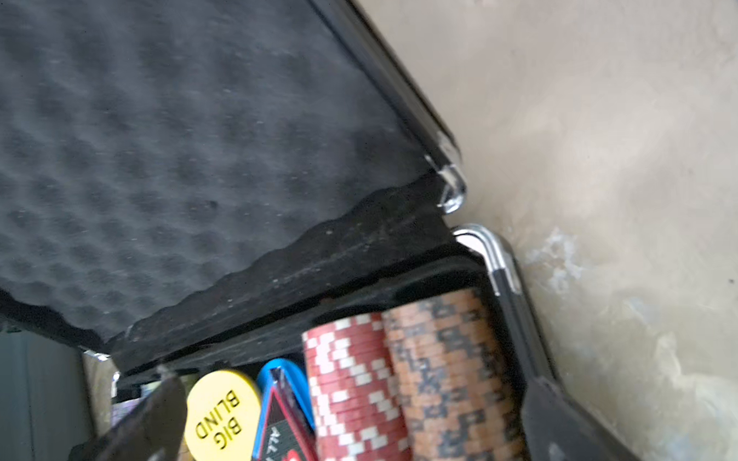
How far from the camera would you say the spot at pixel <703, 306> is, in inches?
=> 5.0 inches
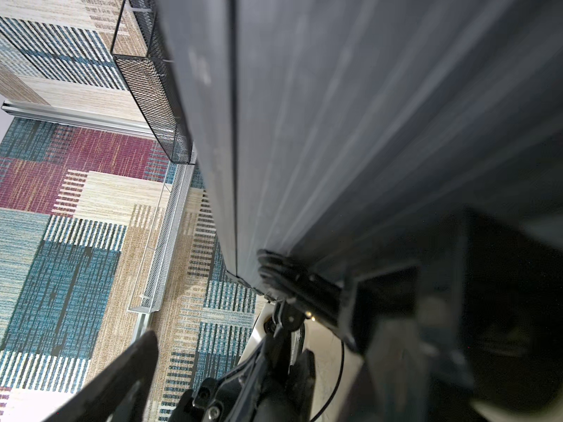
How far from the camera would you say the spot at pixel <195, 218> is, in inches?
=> 28.0 inches
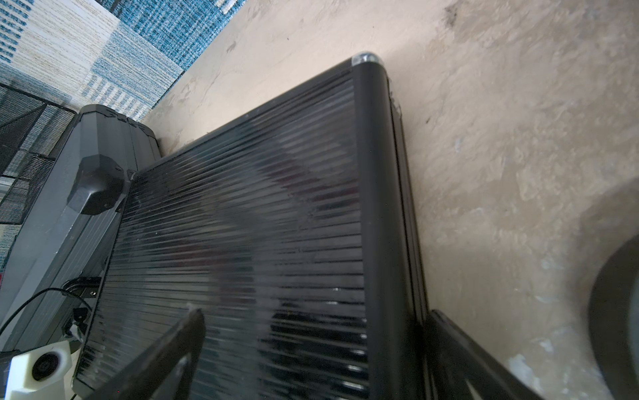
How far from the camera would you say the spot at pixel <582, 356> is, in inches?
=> 3.9 inches
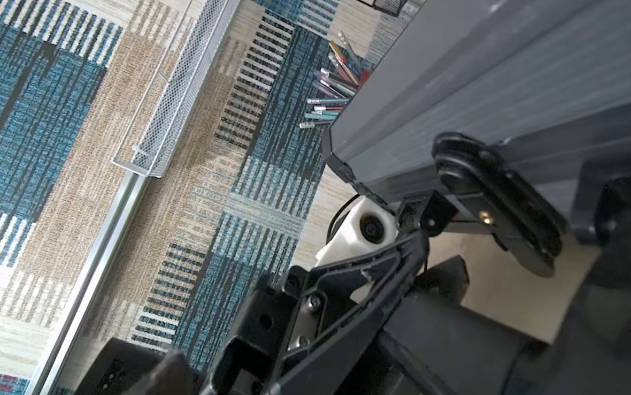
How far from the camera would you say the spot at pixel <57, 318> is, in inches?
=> 25.6 inches
